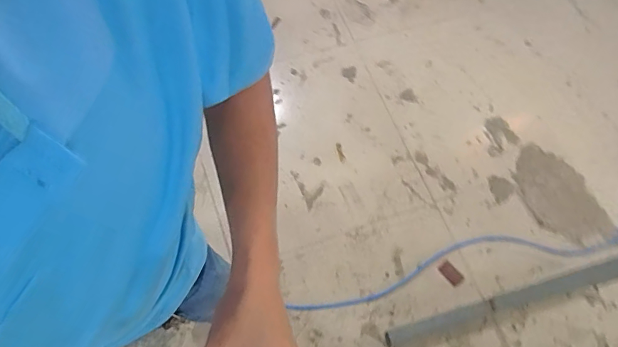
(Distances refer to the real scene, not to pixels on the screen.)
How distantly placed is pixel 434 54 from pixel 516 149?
0.551 meters

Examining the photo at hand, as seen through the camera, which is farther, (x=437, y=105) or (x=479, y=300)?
(x=437, y=105)

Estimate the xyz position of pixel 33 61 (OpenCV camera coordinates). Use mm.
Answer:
(-120, -49, 185)

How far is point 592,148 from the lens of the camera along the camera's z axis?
175.9 cm

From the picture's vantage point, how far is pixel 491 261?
1.559 metres

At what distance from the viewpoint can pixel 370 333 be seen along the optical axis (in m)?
1.427

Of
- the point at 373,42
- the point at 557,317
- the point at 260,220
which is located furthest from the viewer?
the point at 373,42

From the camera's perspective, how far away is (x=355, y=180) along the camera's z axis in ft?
5.383

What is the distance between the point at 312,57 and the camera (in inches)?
74.06

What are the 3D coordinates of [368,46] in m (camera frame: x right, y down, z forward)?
(0.265, -0.572, 1.908)

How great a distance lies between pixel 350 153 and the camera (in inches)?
66.62

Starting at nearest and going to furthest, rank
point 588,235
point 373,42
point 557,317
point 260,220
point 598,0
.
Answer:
1. point 260,220
2. point 557,317
3. point 588,235
4. point 373,42
5. point 598,0

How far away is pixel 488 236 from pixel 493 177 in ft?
0.830

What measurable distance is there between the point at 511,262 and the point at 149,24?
5.275 feet

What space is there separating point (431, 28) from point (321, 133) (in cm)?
77.6

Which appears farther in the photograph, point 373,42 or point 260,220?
point 373,42

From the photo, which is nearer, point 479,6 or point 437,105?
point 437,105

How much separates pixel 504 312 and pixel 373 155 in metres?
0.730

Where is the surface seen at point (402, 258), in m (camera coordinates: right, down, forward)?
(0.335, 0.308, 1.533)

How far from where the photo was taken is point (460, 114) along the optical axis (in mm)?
1796

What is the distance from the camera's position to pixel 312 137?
170.8cm

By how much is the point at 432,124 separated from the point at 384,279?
0.682 metres

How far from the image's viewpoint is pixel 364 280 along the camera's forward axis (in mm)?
1492
